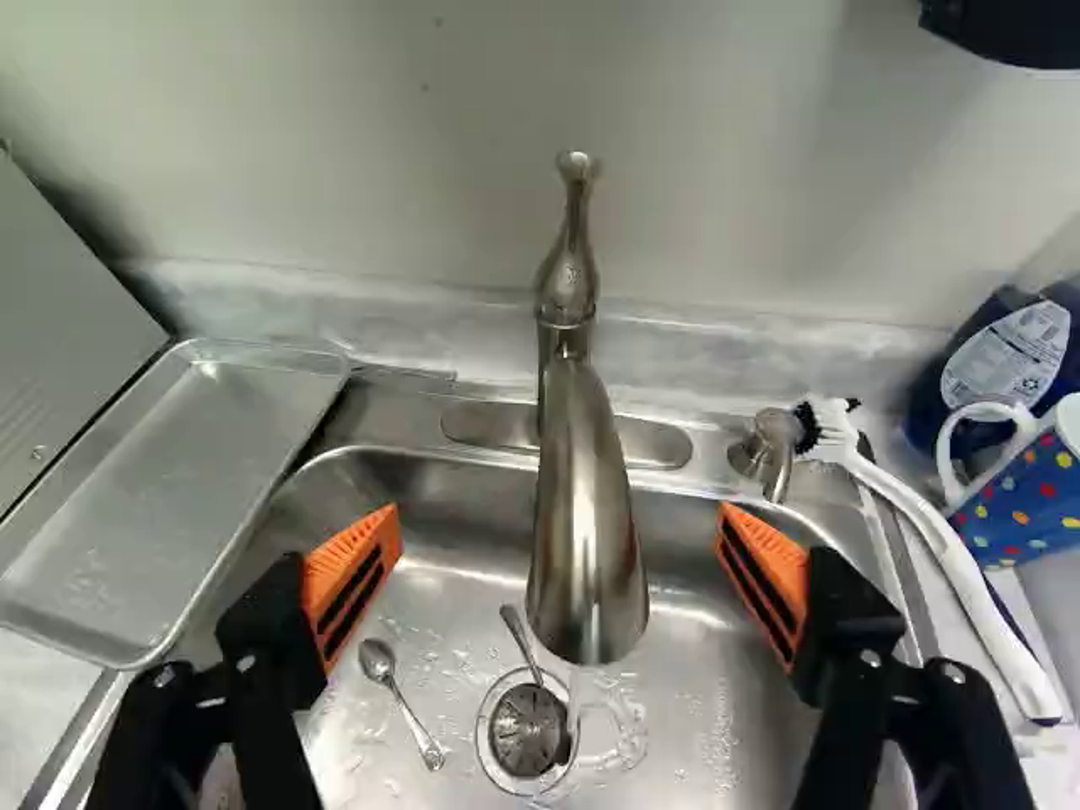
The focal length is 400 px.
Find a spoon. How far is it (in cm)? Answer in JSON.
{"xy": [377, 657], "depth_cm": 47.3}
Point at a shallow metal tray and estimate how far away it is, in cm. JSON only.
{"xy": [113, 547], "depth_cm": 35.0}
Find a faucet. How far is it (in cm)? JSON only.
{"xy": [586, 594], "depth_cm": 15.0}
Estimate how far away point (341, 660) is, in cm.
47.2
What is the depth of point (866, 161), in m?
0.282
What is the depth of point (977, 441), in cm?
32.2
